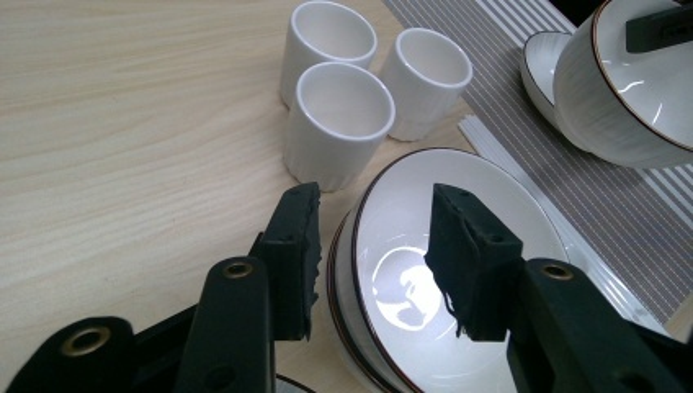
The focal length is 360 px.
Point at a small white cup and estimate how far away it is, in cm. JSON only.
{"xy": [340, 123], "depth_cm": 26.4}
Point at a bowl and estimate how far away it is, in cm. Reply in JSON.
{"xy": [376, 333], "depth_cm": 12.5}
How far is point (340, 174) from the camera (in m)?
0.235
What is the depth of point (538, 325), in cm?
6.3
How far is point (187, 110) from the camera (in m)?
0.259
